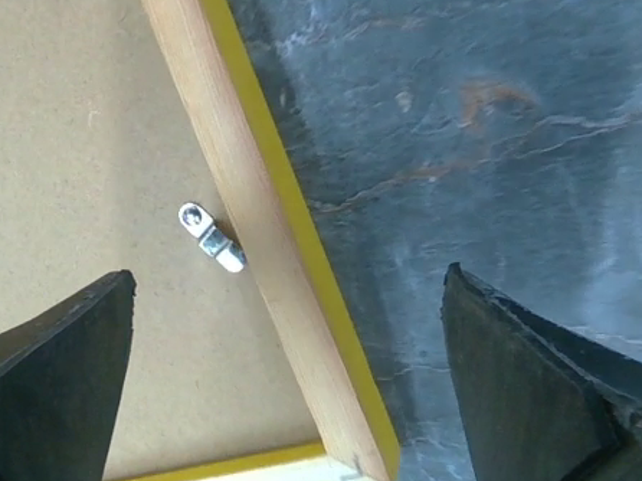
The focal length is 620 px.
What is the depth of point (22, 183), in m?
0.20
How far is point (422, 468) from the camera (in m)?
0.19
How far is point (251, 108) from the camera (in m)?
0.17
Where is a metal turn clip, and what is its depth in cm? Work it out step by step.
Pixel: (210, 235)
Opposite edges: (182, 206), (240, 269)
Apparent size = sqrt((240 - 182)^2 + (269 - 206)^2) = 86 px
Physical size: about 2.6 cm
Depth = focal length * physical size / apparent size = 620 * 2.6 / 86 = 18.7 cm
